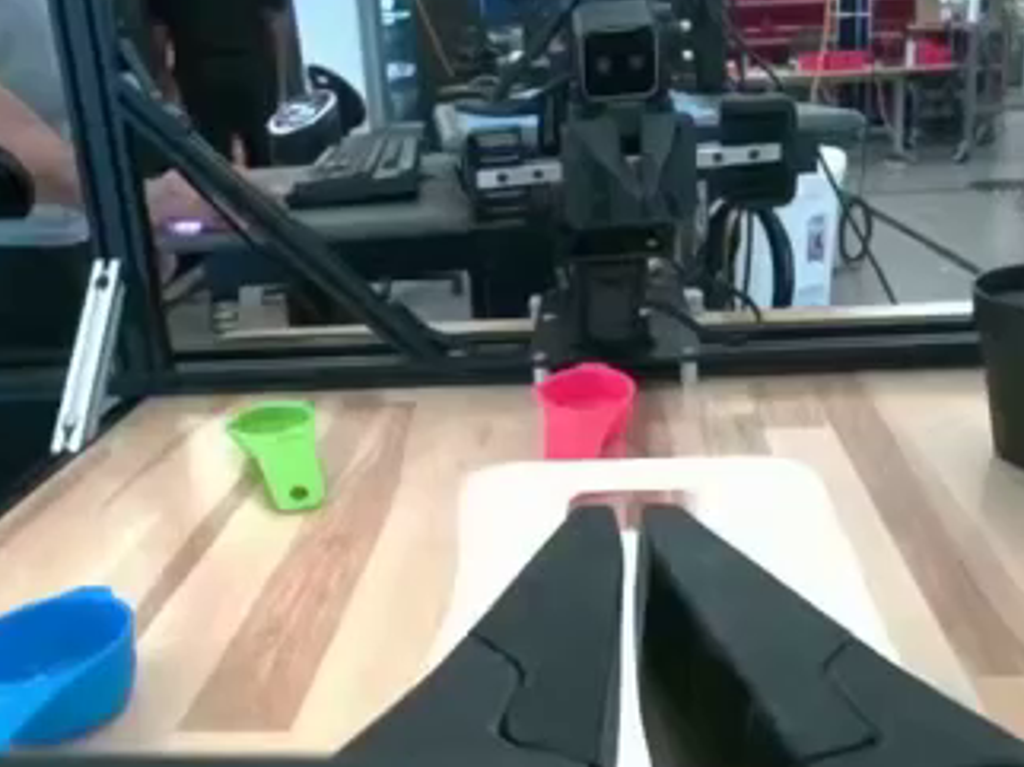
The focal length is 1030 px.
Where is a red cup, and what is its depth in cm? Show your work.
Pixel: (586, 396)
Edges: (540, 414), (632, 407)
Apparent size = √((632 - 540)² + (414 - 407)²) = 92 px
Physical size ≈ 5.5 cm
Distance from the camera = focal length · physical size / apparent size = 1030 · 5.5 / 92 = 61.6 cm
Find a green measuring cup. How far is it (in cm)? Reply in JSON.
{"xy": [275, 428], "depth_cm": 64.8}
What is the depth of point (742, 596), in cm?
8.2
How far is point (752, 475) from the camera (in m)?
0.40
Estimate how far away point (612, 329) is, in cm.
73.9
